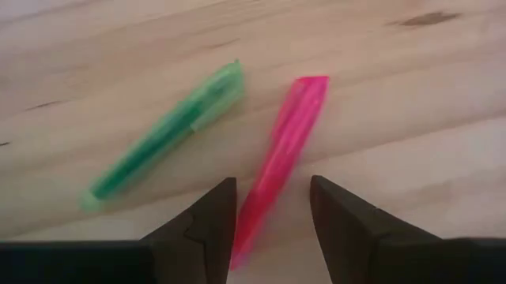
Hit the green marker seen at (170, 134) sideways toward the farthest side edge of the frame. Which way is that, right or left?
right
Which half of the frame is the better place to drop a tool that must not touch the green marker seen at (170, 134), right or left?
right
